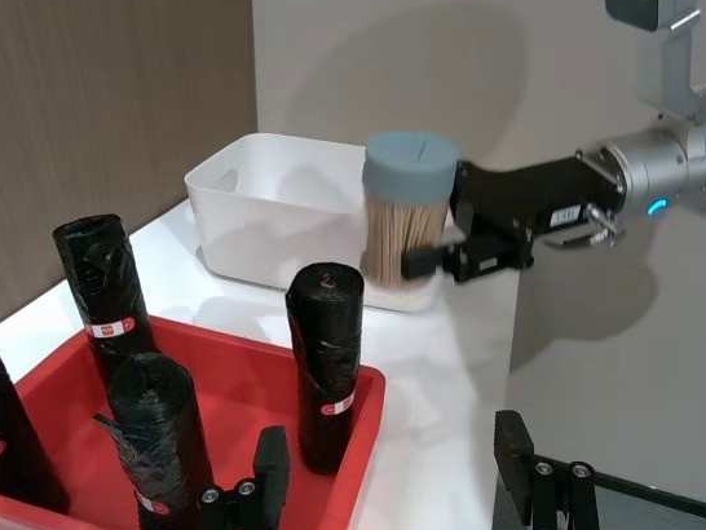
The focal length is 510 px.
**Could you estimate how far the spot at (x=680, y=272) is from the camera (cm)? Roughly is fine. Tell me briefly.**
Depth: 80 centimeters.

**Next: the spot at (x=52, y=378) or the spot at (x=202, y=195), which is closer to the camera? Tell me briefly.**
I'd say the spot at (x=52, y=378).

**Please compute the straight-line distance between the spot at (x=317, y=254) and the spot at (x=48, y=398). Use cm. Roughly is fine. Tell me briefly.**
Somewhere around 27 centimeters.

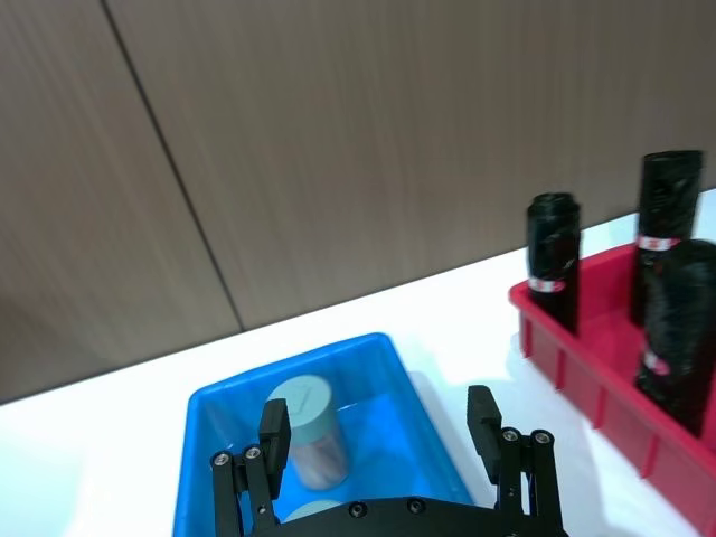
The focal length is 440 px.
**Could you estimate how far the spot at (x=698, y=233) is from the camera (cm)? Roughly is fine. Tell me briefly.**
Depth: 56 centimeters.

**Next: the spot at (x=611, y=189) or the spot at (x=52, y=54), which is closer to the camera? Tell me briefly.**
I'd say the spot at (x=52, y=54).

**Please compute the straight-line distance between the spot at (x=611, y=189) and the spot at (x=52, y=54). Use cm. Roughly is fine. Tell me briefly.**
Somewhere around 66 centimeters.

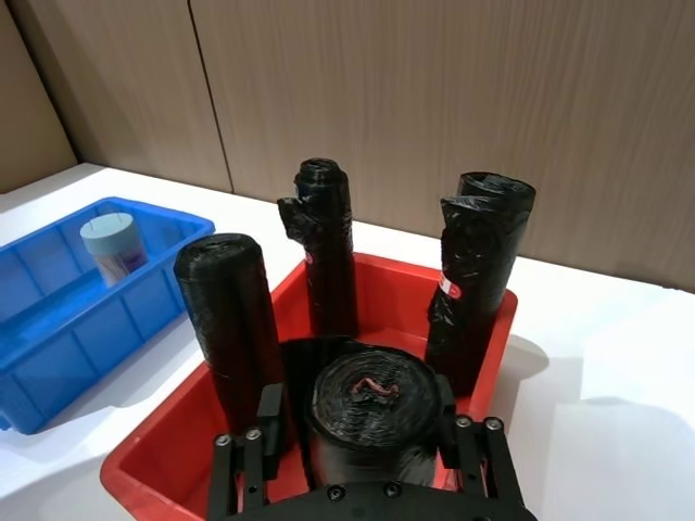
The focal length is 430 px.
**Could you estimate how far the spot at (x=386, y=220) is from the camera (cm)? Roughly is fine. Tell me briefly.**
Depth: 56 centimeters.

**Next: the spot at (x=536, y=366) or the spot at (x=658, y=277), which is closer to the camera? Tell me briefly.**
I'd say the spot at (x=536, y=366).

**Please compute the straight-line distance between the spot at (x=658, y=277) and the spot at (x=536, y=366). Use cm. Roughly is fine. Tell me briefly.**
Somewhere around 19 centimeters.

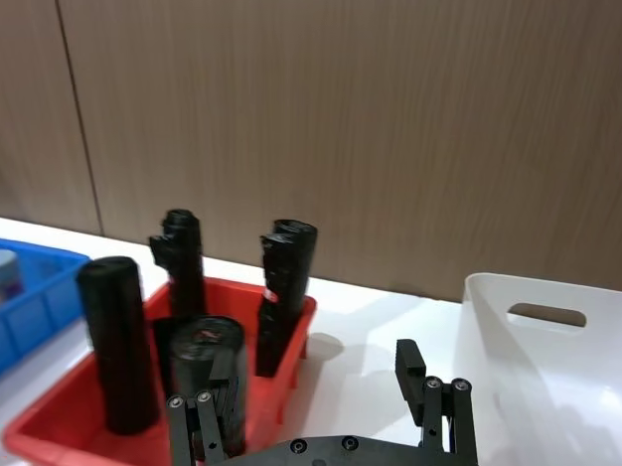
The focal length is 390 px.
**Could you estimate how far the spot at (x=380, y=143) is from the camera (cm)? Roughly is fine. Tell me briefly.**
Depth: 53 centimeters.

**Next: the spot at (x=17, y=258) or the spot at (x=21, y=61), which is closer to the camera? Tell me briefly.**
I'd say the spot at (x=17, y=258).

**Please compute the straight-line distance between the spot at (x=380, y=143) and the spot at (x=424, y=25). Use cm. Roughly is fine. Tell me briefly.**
Somewhere around 15 centimeters.

